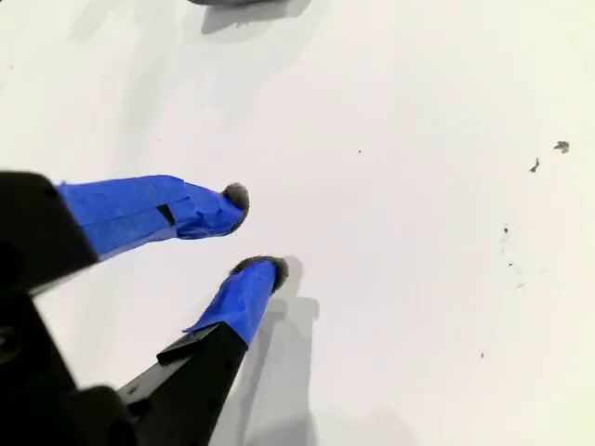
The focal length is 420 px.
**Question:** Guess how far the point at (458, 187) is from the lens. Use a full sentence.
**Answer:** Seen from the camera, the point at (458, 187) lies at a depth of 135 millimeters.

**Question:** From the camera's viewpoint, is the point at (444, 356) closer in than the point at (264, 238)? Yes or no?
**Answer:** yes

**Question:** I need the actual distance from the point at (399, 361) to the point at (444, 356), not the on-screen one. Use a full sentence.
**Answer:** The estimated distance from the point at (444, 356) to the point at (399, 361) is 14 millimeters.

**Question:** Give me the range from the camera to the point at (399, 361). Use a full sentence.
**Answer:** By my estimate, the point at (399, 361) is 131 millimeters from the camera.

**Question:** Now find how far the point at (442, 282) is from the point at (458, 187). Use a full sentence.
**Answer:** The distance separating the point at (458, 187) and the point at (442, 282) is roughly 31 millimeters.

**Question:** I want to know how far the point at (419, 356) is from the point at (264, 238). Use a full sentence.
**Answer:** The distance separating the point at (419, 356) and the point at (264, 238) is roughly 70 millimeters.

